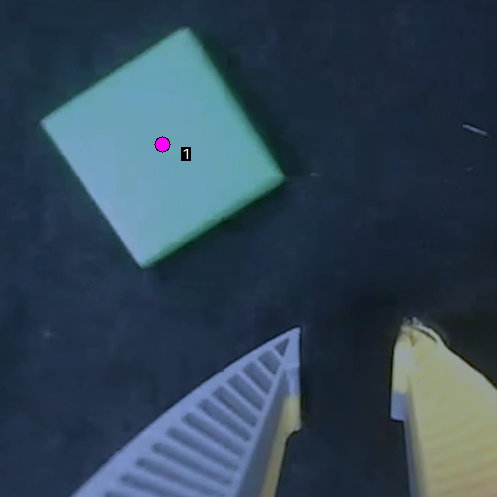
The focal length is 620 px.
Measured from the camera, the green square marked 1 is 12.1 centimetres away.
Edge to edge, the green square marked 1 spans 3.5 centimetres.
